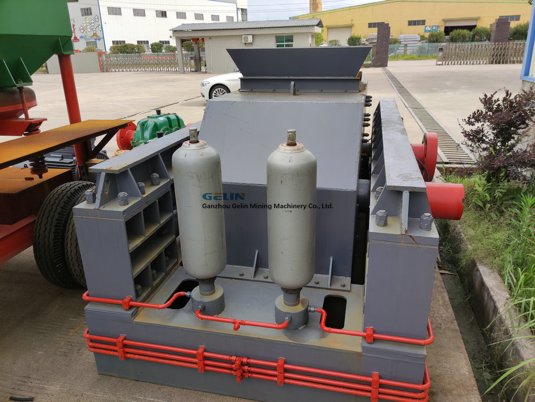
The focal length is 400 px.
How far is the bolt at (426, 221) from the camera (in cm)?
171.3
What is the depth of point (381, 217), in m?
1.786
